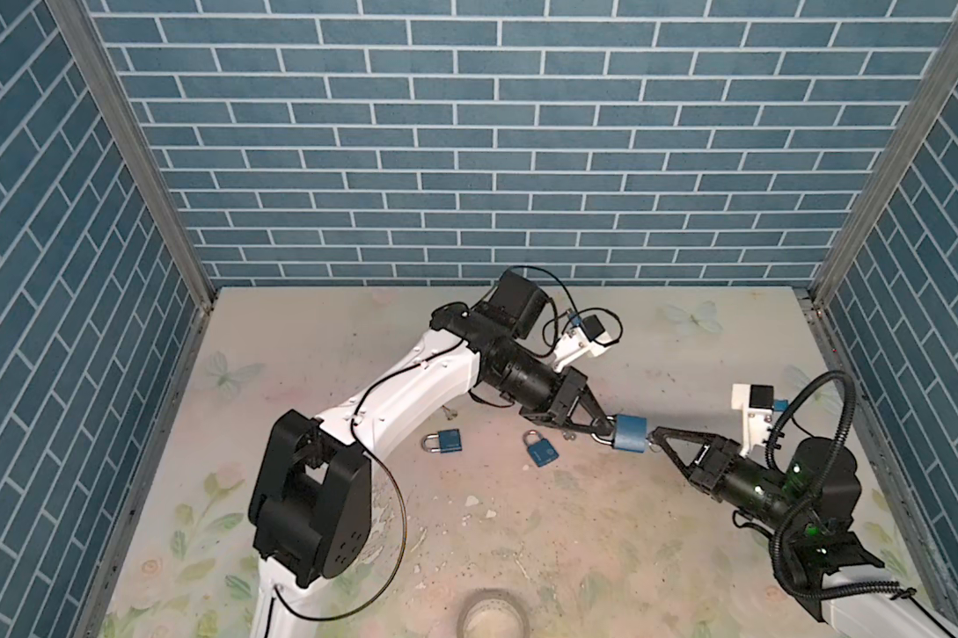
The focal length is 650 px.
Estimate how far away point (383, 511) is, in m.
0.953
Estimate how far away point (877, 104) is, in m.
0.983
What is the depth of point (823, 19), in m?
0.887
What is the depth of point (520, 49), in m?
0.909
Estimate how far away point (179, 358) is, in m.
1.192
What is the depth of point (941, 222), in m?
0.946
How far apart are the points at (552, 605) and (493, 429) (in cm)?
28.7
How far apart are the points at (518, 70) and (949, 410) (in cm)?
79.2
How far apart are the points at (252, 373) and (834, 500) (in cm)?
90.0
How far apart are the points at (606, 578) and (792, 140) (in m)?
0.737
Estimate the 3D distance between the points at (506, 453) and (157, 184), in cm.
71.6
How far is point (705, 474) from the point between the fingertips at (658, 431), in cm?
10.3
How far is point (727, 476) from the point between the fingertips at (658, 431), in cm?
10.5
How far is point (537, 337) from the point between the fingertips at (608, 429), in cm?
14.6
